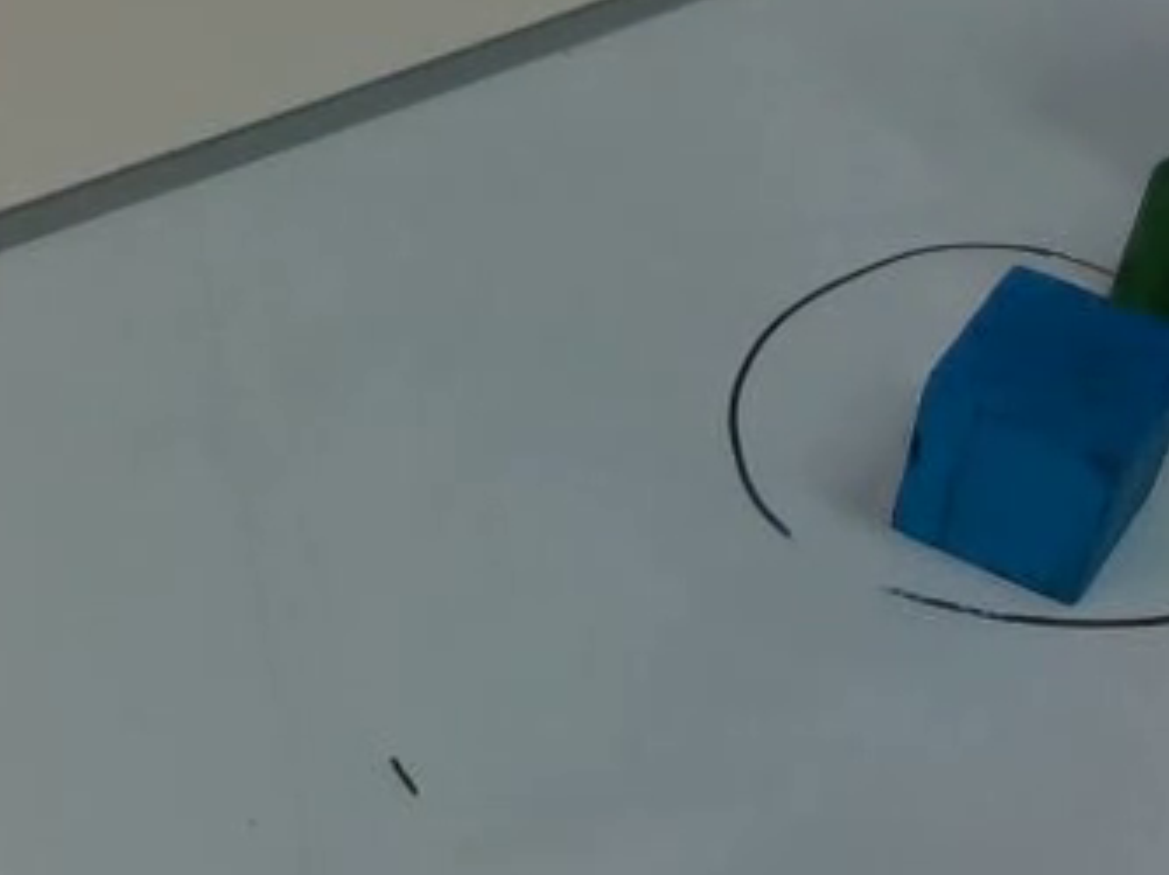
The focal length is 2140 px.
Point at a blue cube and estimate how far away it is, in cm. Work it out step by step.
Pixel: (1055, 400)
Edge pixels: (983, 569), (1098, 295)
Apparent size = √((1098 − 983)² + (569 − 295)²) = 297 px
Physical size ≈ 6.8 cm
Depth = focal length × physical size / apparent size = 2140 × 6.8 / 297 = 49.0 cm
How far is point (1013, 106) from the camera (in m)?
0.647
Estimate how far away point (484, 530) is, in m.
0.535
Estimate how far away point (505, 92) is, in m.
0.656
